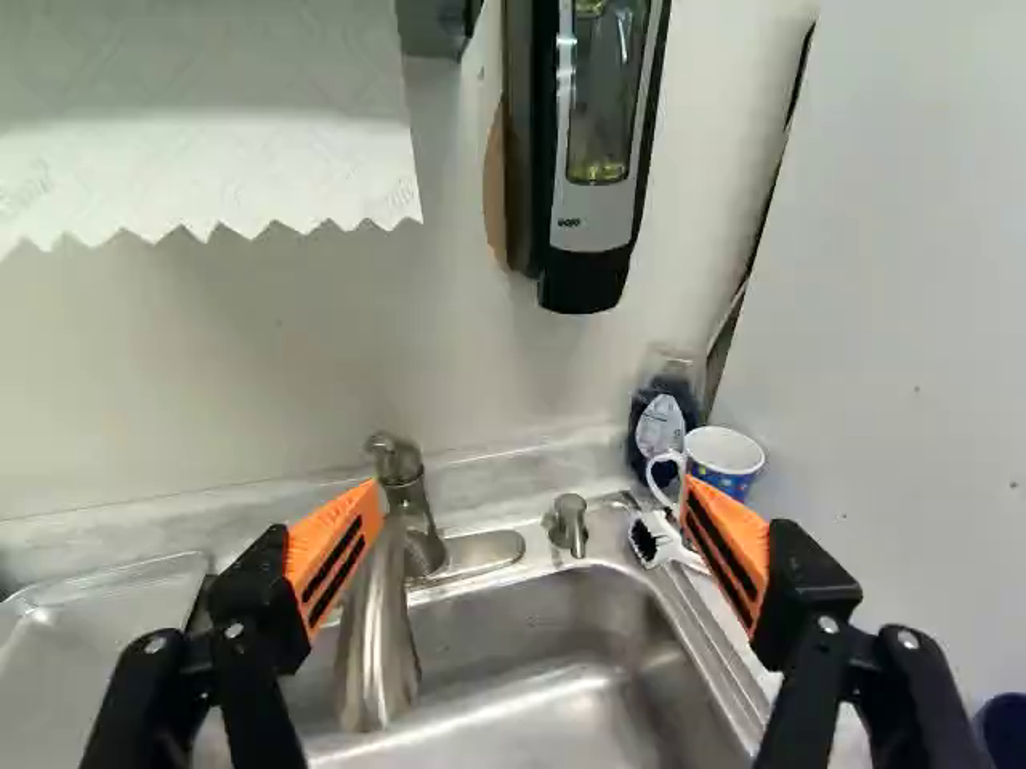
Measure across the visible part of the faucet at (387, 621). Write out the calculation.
Physical size ≈ 23.4 cm
Edge pixels: (372, 729), (414, 444)
Apparent size = sqrt((414 - 372)^2 + (729 - 444)^2) = 288 px
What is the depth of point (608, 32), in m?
0.270
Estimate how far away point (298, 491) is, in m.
0.486
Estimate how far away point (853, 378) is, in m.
0.347
